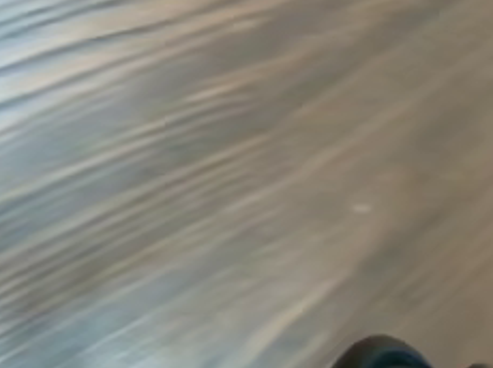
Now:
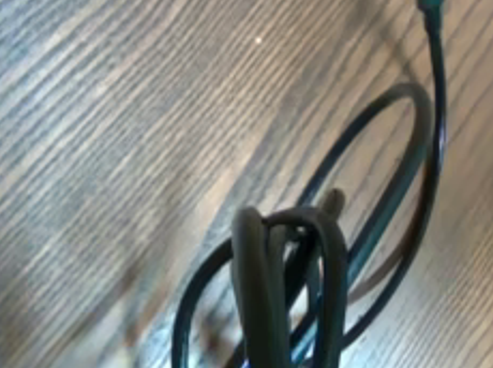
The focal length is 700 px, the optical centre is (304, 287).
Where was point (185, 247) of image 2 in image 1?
[244, 355]
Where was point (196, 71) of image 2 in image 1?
[308, 217]
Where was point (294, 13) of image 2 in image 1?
[394, 196]
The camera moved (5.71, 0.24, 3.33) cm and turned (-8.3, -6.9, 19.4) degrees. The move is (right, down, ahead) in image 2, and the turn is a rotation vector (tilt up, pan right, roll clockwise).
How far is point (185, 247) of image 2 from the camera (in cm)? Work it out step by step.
Same point in image 1: (244, 355)
Lens distortion: small
With the camera's turn undone = (244, 355) rotated by (8.3, 6.9, -19.4) degrees = (336, 257)
Shift in x = 336 − 185 = 151 px
Pixels from centre = 336 − 304 = 32 px
Depth = (focal length × move right − pixels from centre × move ahead) ÷ shift = (700 × 5.71 − 32 × 3.33) ÷ 151 = (3997 − 106.56) ÷ 151 = 3890.44 ÷ 151 = 25.8 cm
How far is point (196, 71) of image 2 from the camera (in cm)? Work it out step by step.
Same point in image 1: (308, 217)
Lens distortion: small
With the camera's turn undone = (308, 217) rotated by (8.3, 6.9, -19.4) degrees = (351, 102)
Shift in x = 351 − 196 = 155 px
Pixels from centre = 351 − 304 = 47 px
Depth = (focal length × move right − pixels from centre × move ahead) ÷ shift = (700 × 5.71 − 47 × 3.33) ÷ 155 = (3997 − 156.51) ÷ 155 = 3840.49 ÷ 155 = 24.8 cm
